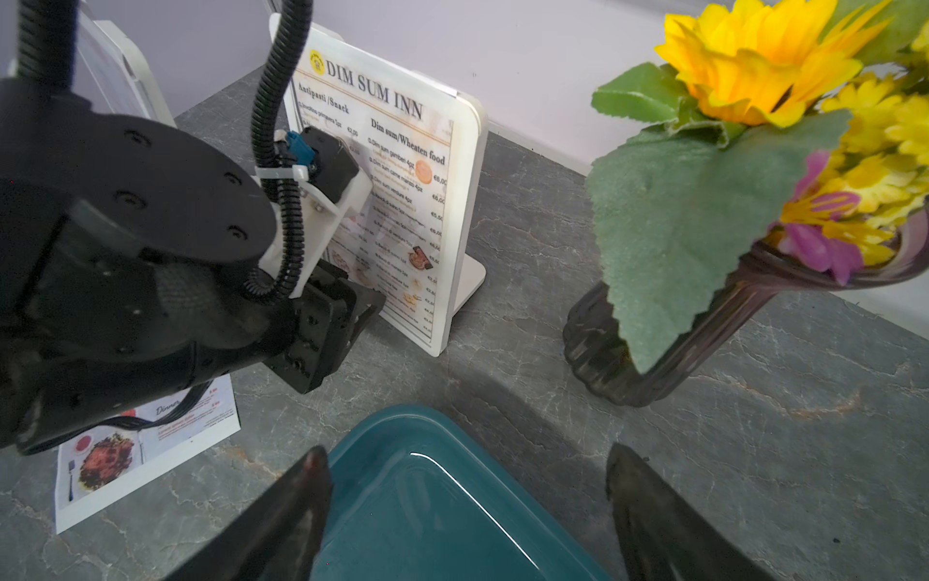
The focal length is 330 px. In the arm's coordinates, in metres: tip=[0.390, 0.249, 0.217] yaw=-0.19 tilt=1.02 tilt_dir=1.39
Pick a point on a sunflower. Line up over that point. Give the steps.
Sunflower: pixel (753, 61)
Spot straight below the gripper: (468, 487)
Error right in the picture ≈ 0.097 m
Error up in the picture ≈ 0.112 m
Picture right, in the arm's axes = (cos(yaw), sin(yaw)) = (cos(-0.19), sin(-0.19)) = (0.982, -0.189)
Picture up, in the arm's axes = (-sin(yaw), cos(yaw)) = (0.189, 0.982)
Move = error right × picture right + error up × picture up = 0.097 × (0.982, -0.189) + 0.112 × (0.189, 0.982) = (0.116, 0.092) m
Target = tip + move = (0.390, 0.249) + (0.116, 0.092) = (0.506, 0.341) m
Distance to move = √(0.116² + 0.092²) = 0.148 m
Lined up already (within 0.02 m)? 0.148 ≥ 0.02, so no
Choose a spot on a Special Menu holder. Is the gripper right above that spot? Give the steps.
Special Menu holder: pixel (411, 128)
Spot straight below the gripper: (468, 487)
Error right in the picture ≈ -0.036 m
Error up in the picture ≈ 0.173 m
Picture right, in the arm's axes = (cos(yaw), sin(yaw)) = (cos(-0.19), sin(-0.19)) = (0.982, -0.189)
Picture up, in the arm's axes = (-sin(yaw), cos(yaw)) = (0.189, 0.982)
Move = error right × picture right + error up × picture up = -0.036 × (0.982, -0.189) + 0.173 × (0.189, 0.982) = (-0.003, 0.177) m
Target = tip + move = (0.390, 0.249) + (-0.003, 0.177) = (0.387, 0.426) m
Distance to move = √((-0.003)² + 0.177²) = 0.177 m
Lined up (within 0.02 m)? 0.177 ≥ 0.02, so no
